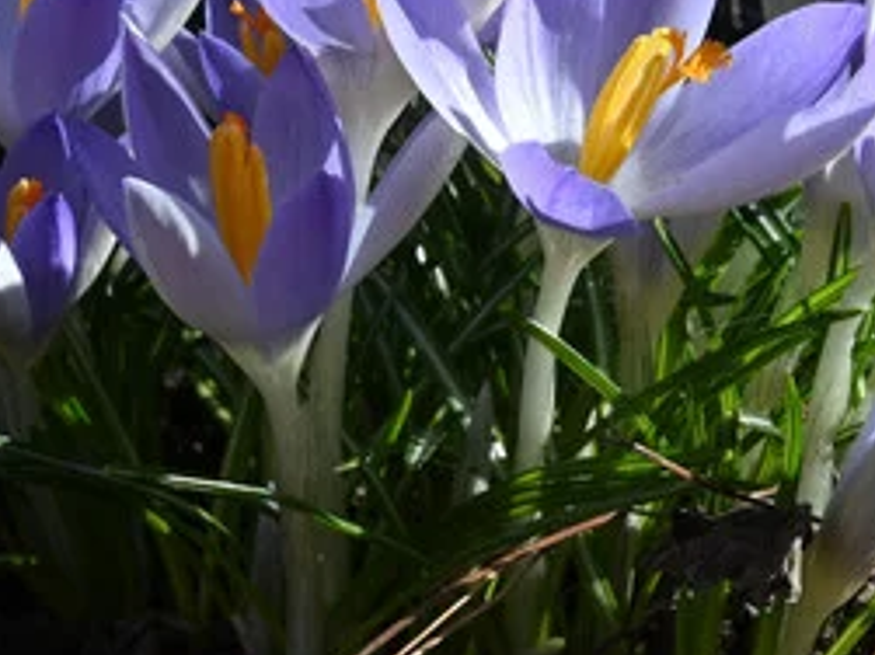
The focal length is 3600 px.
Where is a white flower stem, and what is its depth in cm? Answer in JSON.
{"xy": [538, 444], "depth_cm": 46.4}
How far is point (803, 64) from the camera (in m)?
0.426
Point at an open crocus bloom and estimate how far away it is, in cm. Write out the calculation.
Location: (629, 67)
Edges: (385, 22), (866, 109)
Apparent size = sqrt((866 - 385)^2 + (109 - 22)^2) = 489 px
Actual size: about 5.8 cm
Distance = focal length * actual size / apparent size = 3600 * 5.8 / 489 = 42.7 cm
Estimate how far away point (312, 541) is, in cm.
46.5
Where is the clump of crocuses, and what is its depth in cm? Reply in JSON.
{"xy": [576, 127], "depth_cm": 43.5}
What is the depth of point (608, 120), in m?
0.426
